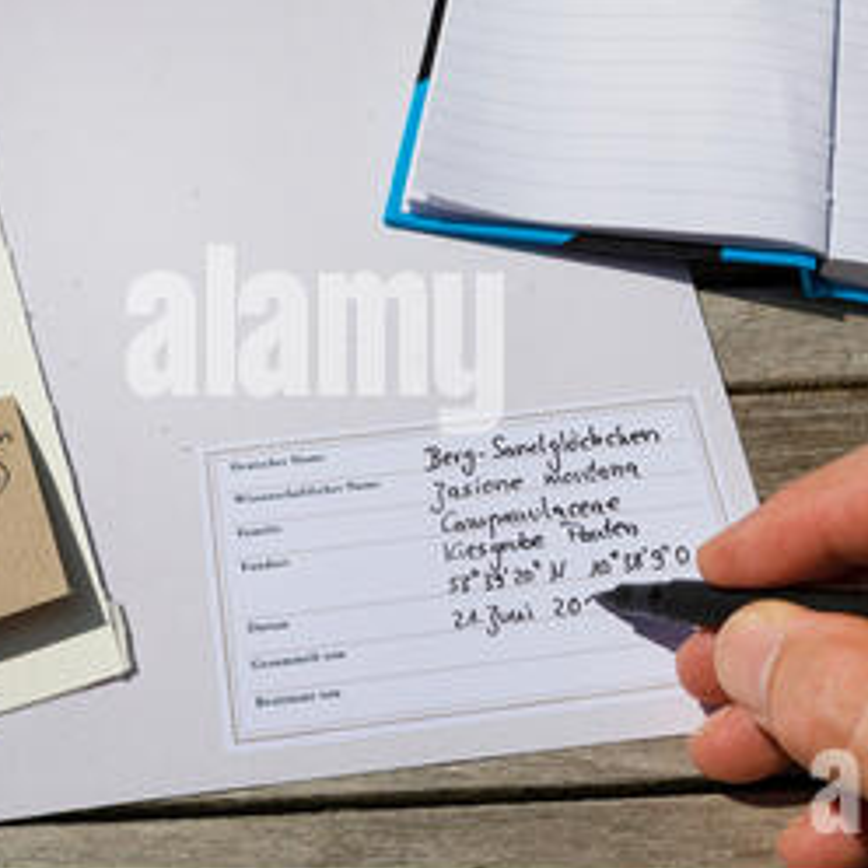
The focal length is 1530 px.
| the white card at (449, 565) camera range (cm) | 31.9 |
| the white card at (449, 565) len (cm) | 10.8 |
